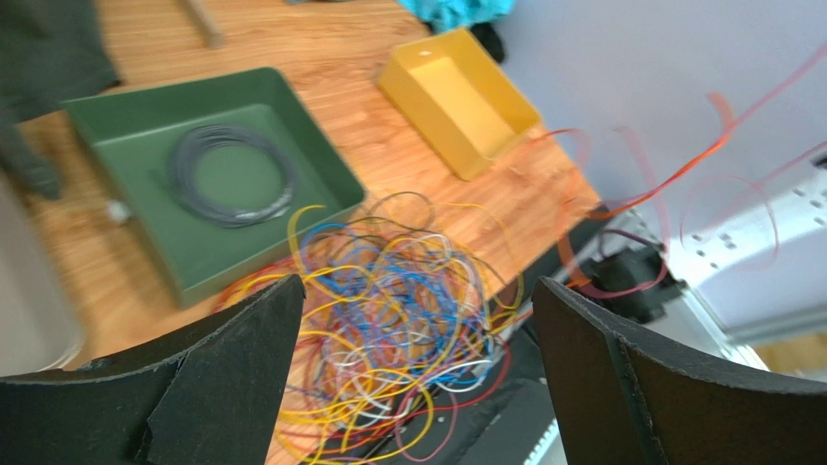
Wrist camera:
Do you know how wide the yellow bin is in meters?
0.220 m.
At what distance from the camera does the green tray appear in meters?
0.393 m.
